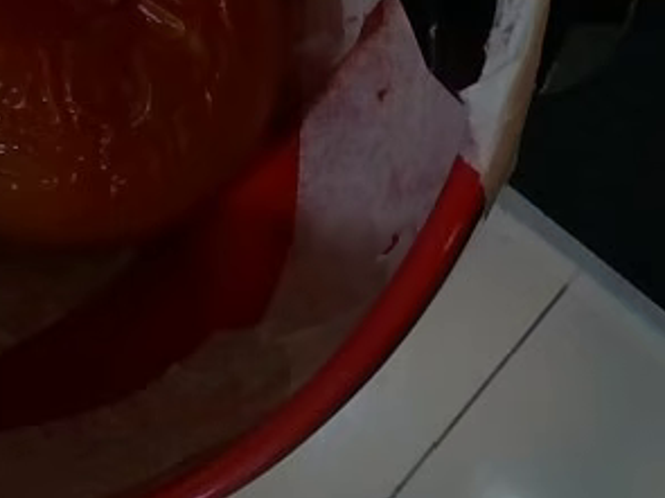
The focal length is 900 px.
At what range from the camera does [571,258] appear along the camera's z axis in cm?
66.6

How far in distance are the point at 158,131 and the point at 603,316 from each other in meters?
0.559

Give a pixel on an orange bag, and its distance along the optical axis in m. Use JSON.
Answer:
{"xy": [30, 59], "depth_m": 0.157}

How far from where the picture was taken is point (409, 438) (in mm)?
731

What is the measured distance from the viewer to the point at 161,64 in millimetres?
162

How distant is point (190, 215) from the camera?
0.602 feet

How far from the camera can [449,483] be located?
727 millimetres

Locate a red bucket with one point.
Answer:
(280,379)

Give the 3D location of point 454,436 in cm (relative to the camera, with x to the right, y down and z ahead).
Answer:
(9.8, 14.9, 71.9)

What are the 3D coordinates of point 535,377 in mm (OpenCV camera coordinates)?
(158, 100, 690)

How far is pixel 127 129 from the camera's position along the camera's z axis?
16.3 cm

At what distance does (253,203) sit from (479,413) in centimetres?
56.0

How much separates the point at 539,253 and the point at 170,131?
54.1 centimetres

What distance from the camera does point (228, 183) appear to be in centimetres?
18.4

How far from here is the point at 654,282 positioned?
2.135 ft

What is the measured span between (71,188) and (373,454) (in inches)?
24.04
